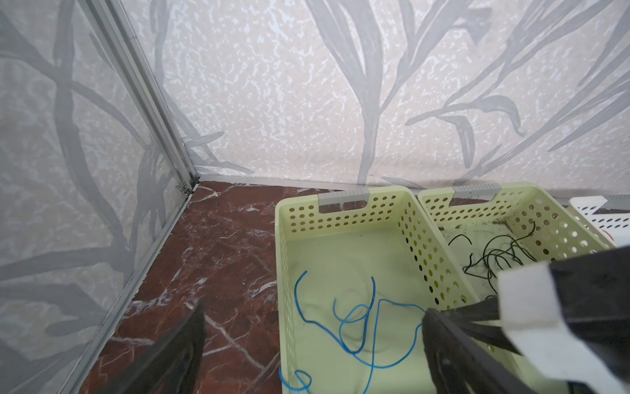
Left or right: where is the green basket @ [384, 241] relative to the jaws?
Right.
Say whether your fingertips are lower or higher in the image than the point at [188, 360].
Higher.
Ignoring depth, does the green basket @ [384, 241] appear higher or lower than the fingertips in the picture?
Higher.
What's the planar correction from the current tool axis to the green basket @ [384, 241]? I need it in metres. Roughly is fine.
Right by 0.12 metres; down by 0.14 metres.
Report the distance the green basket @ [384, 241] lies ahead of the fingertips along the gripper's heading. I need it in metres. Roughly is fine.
0.24 metres.
